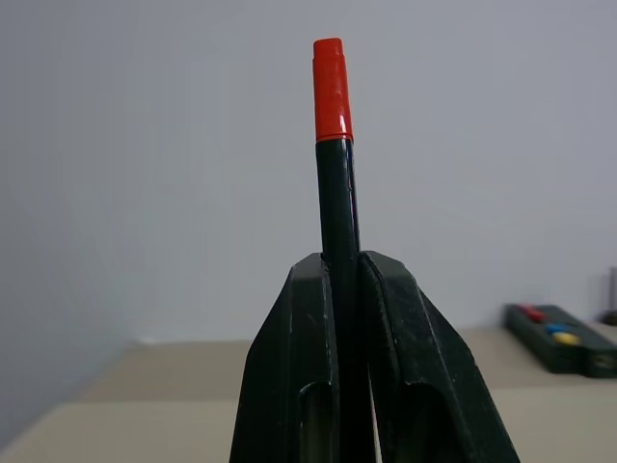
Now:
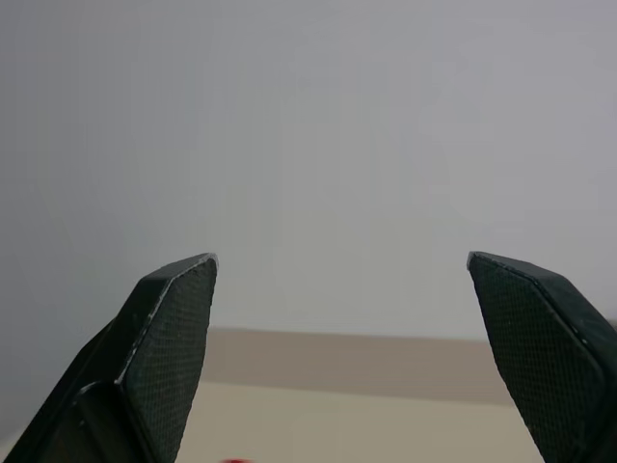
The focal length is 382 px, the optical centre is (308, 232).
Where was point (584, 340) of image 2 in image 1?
on the gripper
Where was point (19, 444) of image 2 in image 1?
on the gripper
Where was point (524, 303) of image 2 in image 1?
on the gripper
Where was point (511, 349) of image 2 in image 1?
on the gripper
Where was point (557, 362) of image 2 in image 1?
on the gripper
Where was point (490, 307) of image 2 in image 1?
on the gripper
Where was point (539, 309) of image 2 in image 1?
on the gripper
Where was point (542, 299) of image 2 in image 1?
on the gripper
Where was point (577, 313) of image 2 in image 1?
on the gripper
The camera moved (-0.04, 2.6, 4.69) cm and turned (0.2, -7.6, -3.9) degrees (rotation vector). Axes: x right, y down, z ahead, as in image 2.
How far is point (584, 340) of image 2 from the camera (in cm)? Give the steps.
In image 1: it moves with the camera, so can't triangulate
Depth ≈ 6.0 cm
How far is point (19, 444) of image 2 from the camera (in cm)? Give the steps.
In image 1: it moves with the camera, so can't triangulate
Depth ≈ 5.2 cm
